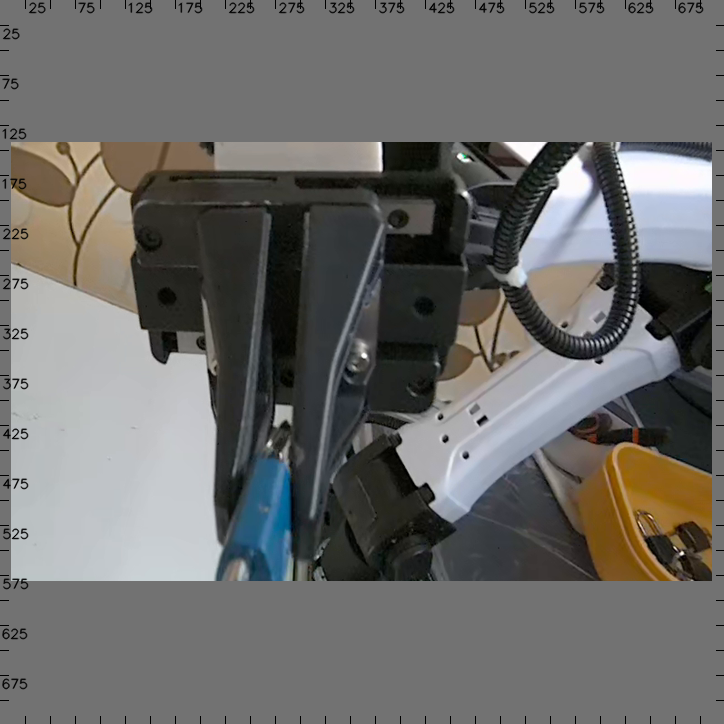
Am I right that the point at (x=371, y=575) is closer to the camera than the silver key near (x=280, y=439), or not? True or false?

False.

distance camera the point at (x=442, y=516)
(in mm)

489 mm.

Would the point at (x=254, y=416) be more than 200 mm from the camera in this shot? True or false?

False.

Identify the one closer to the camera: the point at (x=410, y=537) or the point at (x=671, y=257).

The point at (x=671, y=257).

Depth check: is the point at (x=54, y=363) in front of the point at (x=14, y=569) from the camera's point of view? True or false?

False.

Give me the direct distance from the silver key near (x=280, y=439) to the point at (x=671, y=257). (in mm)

341 mm.

